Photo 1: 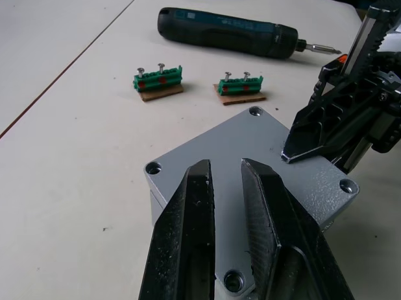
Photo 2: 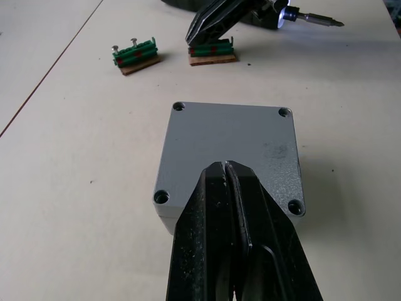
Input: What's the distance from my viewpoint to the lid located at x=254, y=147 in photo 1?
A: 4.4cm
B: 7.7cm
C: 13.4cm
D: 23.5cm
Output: C
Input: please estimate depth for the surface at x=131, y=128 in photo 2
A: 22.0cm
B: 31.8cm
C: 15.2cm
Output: A
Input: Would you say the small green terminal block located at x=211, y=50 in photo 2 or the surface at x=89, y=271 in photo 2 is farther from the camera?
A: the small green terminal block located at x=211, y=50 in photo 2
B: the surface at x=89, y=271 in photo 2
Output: A
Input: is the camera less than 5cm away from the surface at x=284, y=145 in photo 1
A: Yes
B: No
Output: B
